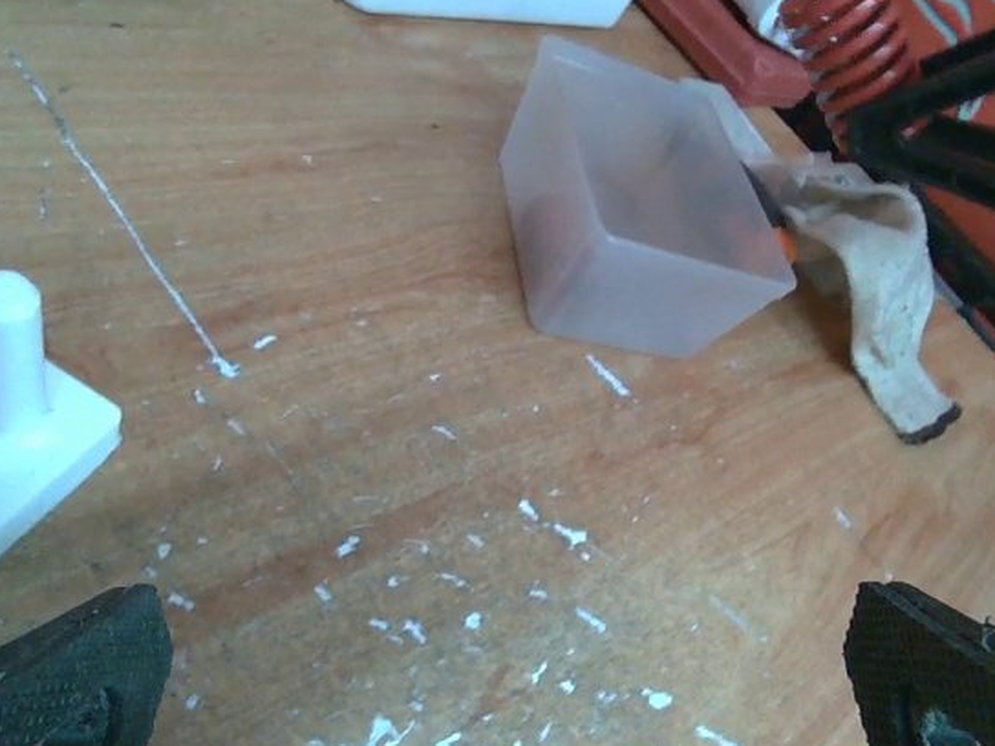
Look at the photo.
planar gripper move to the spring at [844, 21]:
3.8 inches right / 2.9 inches up
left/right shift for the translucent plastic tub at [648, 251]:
2.2 inches right
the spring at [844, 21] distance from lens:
8.0 inches
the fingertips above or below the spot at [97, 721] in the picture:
above
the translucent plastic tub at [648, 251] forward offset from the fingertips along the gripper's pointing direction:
8.1 inches
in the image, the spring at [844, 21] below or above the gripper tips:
above
